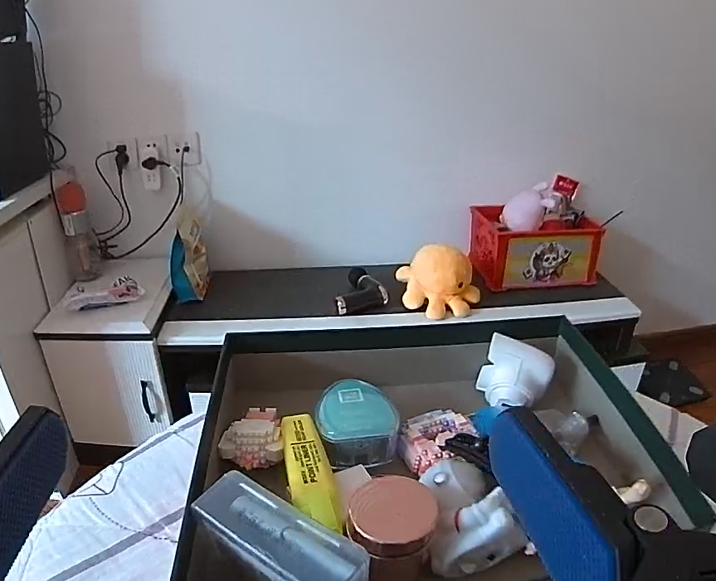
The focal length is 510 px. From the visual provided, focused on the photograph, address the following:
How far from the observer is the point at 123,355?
3.359ft

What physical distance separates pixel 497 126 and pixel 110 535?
51.84 inches

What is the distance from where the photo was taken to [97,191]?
1216 mm

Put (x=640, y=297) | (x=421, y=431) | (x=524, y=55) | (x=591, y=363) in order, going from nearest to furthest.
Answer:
(x=421, y=431), (x=591, y=363), (x=524, y=55), (x=640, y=297)

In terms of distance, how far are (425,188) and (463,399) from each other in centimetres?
102.9

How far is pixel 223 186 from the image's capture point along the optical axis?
4.203ft

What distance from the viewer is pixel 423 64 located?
1.22 meters

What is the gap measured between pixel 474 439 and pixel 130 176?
1.20 m

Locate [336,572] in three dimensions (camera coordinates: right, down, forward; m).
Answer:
(-0.005, 0.129, 0.209)

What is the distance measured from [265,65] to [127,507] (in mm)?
1136

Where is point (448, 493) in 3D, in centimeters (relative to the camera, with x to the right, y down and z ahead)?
(5.1, 10.7, 25.4)

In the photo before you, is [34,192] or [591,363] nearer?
[591,363]

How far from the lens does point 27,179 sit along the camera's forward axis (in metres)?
1.01

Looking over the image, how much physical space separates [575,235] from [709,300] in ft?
3.14

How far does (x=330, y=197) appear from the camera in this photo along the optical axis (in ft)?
4.36

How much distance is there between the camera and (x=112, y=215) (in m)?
1.25

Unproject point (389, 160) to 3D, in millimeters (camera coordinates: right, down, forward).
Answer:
(88, -338, 1310)

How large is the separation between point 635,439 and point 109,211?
130.7 centimetres

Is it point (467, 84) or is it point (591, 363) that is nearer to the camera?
point (591, 363)

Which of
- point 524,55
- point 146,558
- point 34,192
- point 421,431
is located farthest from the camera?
point 524,55

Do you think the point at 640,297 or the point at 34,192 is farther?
the point at 640,297

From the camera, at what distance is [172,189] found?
1247 millimetres

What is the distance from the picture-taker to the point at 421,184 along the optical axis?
134.6 cm
